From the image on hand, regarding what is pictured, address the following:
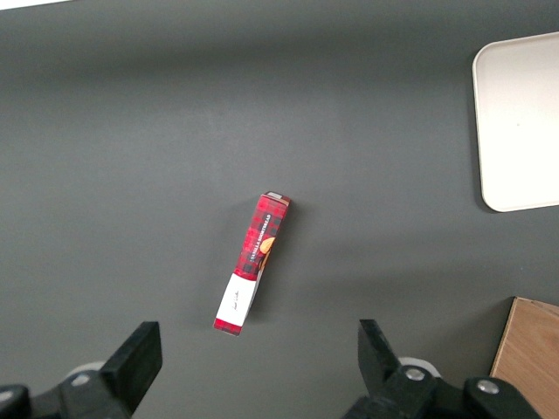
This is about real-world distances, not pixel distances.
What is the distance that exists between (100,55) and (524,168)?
2.374 feet

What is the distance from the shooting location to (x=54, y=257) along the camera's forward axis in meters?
0.597

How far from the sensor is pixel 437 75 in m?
0.540

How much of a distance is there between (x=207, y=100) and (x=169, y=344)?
1.422 feet

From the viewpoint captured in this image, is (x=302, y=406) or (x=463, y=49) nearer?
(x=463, y=49)

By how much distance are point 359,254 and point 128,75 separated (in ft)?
1.602

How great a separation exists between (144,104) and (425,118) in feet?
1.523

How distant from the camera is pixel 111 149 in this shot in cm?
57.3

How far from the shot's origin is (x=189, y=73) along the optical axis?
554mm

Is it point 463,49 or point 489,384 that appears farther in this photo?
point 463,49

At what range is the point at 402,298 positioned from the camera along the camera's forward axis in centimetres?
58.5

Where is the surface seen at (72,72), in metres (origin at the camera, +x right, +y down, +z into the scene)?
(-0.348, -0.237, 0.560)

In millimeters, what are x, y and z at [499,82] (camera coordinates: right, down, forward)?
(348, -211, 540)

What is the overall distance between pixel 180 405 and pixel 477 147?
69.5cm

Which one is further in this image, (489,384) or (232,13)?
(232,13)

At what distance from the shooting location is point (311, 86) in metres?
0.549

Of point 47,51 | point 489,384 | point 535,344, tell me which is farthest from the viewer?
point 47,51

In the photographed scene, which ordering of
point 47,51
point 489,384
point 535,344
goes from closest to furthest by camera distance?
point 489,384, point 535,344, point 47,51

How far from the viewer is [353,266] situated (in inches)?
22.86

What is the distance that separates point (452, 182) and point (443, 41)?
8.81 inches

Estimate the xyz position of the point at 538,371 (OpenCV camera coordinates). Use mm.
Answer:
(382, 235, 503)

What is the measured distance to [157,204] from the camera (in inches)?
22.83

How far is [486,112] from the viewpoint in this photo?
545mm
